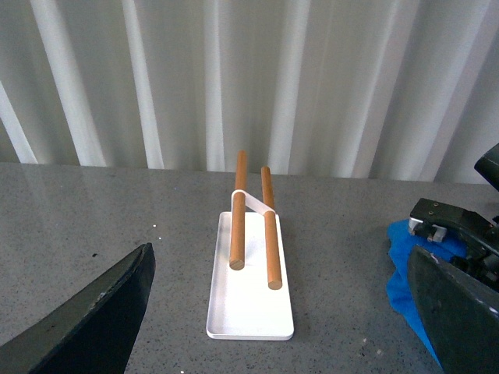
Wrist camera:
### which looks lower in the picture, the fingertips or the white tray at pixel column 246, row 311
the white tray at pixel column 246, row 311

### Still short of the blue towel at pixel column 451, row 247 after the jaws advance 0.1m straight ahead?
yep

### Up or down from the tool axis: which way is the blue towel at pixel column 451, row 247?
down

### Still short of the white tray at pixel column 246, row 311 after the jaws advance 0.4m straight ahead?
nope

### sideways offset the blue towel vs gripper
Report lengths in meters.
right 0.259m

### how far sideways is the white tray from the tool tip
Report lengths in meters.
left 0.012m

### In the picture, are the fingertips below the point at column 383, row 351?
nope

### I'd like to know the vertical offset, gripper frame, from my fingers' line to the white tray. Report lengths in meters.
down 0.263m

